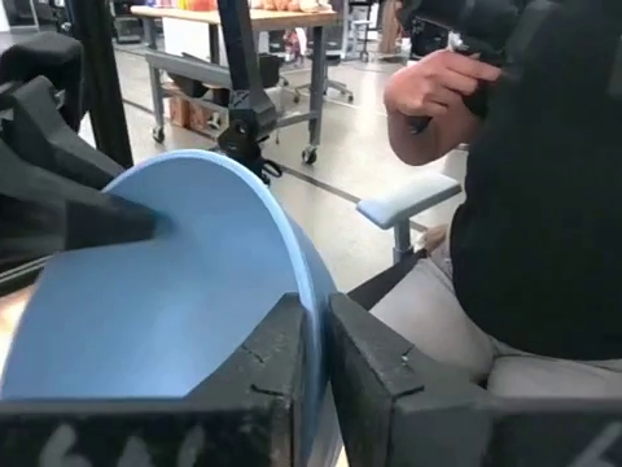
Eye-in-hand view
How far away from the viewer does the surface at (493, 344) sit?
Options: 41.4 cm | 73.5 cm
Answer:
73.5 cm
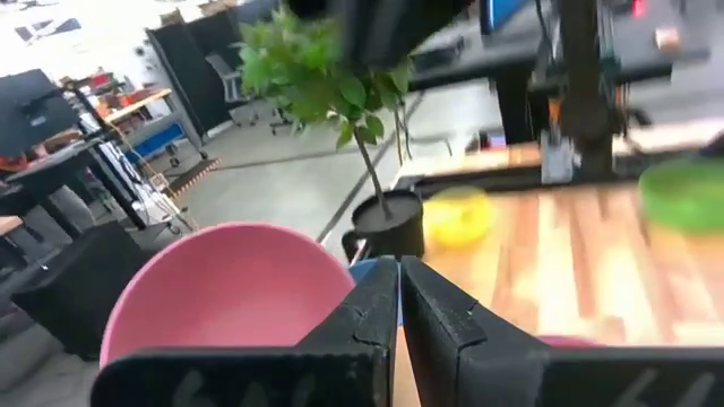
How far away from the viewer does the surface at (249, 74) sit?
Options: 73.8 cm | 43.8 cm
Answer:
43.8 cm
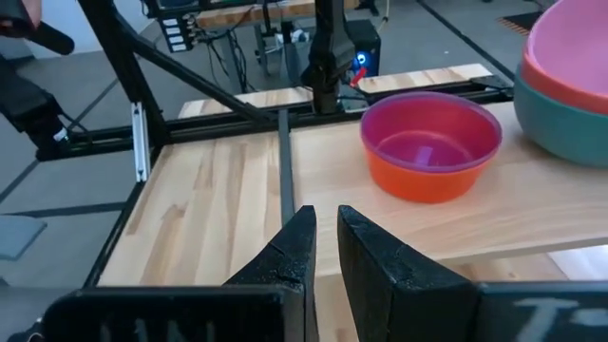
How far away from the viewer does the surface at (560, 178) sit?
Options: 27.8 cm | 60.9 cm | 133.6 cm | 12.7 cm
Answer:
27.8 cm
